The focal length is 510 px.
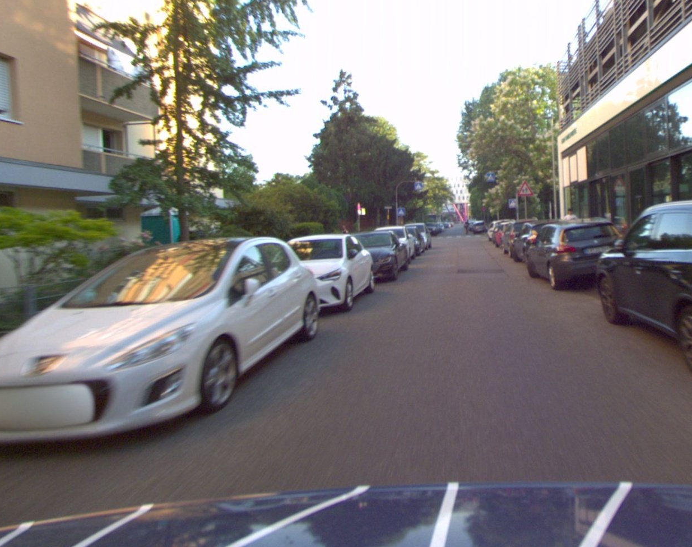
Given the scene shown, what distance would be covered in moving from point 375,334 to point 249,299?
3.03 meters

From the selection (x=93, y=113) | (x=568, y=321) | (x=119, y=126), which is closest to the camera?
(x=568, y=321)

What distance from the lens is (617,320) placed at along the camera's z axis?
6418mm

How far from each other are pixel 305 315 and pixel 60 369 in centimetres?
336

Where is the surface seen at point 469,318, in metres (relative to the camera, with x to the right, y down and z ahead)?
(2.19, 0.78, 8.56)

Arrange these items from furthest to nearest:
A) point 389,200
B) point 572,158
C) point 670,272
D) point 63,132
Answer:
point 389,200
point 572,158
point 63,132
point 670,272

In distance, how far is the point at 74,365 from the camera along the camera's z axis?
437 cm

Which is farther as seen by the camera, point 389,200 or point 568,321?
point 389,200

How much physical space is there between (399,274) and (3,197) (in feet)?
32.9

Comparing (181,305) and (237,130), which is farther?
(237,130)

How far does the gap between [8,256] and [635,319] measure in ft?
35.8

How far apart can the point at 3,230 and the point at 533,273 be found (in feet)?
36.1

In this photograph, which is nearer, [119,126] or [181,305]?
[181,305]

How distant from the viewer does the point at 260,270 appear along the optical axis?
629 cm

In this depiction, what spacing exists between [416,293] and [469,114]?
191ft

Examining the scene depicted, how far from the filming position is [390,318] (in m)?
9.36

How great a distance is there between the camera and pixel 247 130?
53.0 feet

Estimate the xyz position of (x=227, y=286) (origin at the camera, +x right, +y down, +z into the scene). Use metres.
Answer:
(-1.08, 0.11, 5.49)

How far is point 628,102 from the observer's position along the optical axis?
14.0m

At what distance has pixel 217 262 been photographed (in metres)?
5.88

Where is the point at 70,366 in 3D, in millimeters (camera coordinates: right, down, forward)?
(-1938, 658, 4391)

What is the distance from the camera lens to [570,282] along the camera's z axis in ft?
32.4

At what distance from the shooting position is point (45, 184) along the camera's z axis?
1228 centimetres
